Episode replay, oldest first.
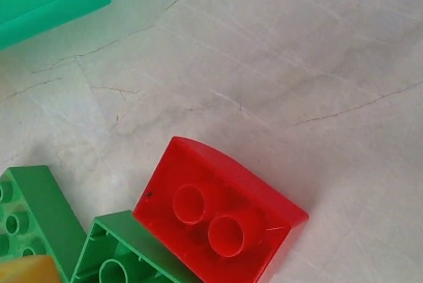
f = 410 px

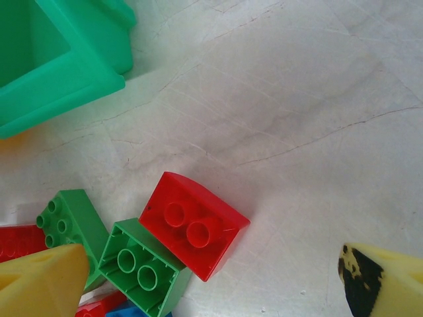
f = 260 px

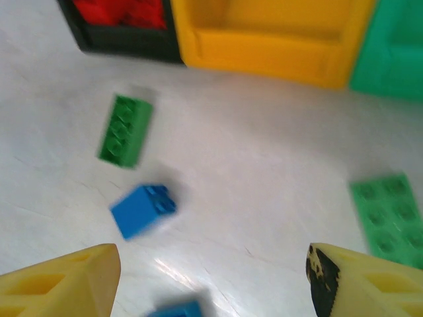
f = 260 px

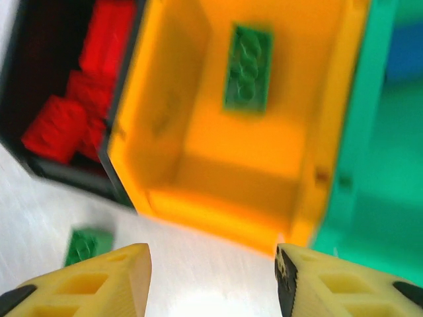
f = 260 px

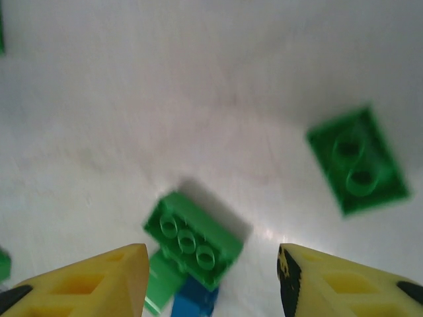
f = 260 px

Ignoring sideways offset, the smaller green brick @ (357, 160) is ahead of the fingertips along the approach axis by 44 millimetres.
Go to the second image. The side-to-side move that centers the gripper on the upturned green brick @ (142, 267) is 37 millimetres left.
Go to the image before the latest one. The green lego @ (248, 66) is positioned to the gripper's right.
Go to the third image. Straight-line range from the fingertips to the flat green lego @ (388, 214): 127 millimetres.
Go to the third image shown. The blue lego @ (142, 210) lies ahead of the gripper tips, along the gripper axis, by 101 millimetres.
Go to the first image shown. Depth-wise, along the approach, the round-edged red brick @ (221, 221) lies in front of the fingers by 31 millimetres.
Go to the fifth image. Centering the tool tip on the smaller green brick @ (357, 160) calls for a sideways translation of 70 millimetres right.
